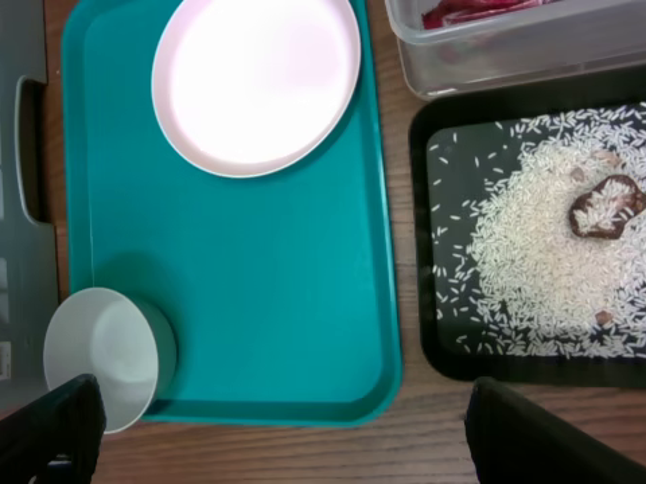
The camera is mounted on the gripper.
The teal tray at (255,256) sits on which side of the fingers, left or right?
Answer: left
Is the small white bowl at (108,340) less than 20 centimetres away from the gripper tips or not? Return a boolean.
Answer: false
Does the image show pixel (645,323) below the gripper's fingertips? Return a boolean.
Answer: false
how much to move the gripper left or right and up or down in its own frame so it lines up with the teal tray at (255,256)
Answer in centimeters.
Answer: left by 2.5, down by 9.5
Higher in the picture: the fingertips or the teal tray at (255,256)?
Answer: the teal tray at (255,256)
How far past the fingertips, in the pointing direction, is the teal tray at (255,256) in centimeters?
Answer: 25.9
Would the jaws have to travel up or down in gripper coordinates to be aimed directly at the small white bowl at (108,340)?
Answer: down
